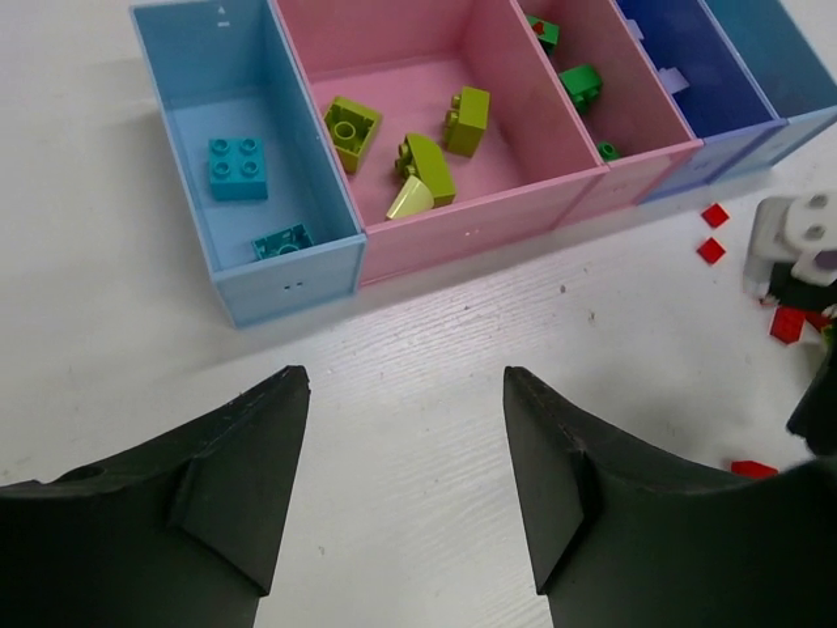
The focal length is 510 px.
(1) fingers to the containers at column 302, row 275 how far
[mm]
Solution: 129 millimetres.
